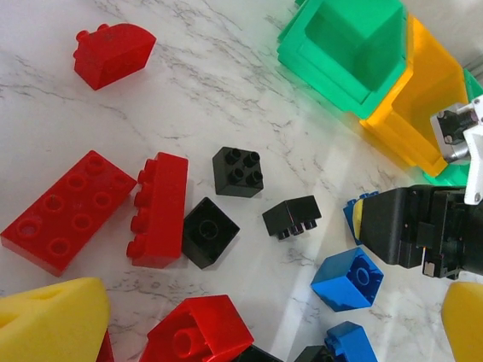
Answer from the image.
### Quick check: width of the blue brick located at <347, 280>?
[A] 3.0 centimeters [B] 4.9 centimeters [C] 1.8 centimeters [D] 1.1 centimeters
B

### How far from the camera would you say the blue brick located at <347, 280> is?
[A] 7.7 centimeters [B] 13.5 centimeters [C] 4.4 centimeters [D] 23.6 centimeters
D

